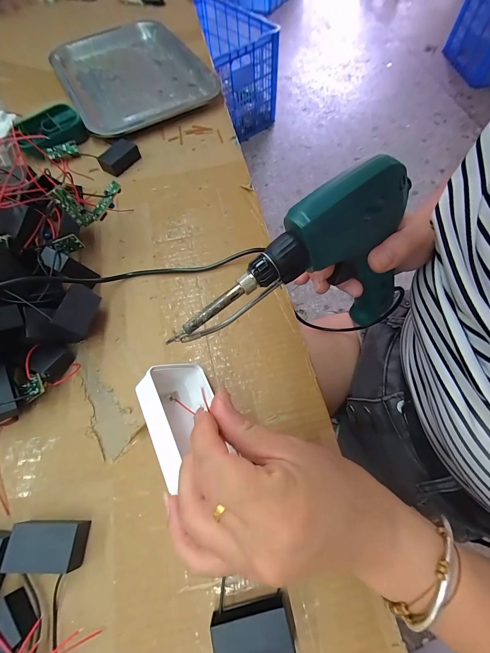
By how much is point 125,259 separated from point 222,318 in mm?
136

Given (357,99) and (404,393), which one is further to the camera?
(357,99)

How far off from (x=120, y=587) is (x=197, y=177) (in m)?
0.418

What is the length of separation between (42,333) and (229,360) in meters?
0.162

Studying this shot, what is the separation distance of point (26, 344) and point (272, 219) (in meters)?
1.317

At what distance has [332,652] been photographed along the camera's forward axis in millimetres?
178

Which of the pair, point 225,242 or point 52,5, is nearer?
point 225,242

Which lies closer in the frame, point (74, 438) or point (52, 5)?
point (74, 438)

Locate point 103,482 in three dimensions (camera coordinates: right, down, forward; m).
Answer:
(-0.113, 0.125, 0.225)

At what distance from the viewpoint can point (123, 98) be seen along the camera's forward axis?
448mm

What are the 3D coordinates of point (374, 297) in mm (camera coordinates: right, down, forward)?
(120, -27, 261)

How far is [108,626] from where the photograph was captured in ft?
0.617

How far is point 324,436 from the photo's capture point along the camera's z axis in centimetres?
23.0

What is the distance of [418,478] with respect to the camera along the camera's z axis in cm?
31.9

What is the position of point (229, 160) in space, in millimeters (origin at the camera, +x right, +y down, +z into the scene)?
(-21, -225, 381)

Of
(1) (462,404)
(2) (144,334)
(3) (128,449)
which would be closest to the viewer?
(1) (462,404)

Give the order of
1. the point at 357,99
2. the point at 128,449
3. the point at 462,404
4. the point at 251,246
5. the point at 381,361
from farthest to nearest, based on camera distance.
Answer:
1. the point at 357,99
2. the point at 381,361
3. the point at 251,246
4. the point at 128,449
5. the point at 462,404

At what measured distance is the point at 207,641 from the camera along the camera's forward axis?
0.183 meters

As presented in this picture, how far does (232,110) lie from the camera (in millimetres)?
1644

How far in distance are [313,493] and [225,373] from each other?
0.143 metres

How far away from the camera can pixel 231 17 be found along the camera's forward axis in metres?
1.811

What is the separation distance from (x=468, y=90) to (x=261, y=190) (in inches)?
63.75

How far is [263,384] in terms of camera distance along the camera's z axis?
25.0cm
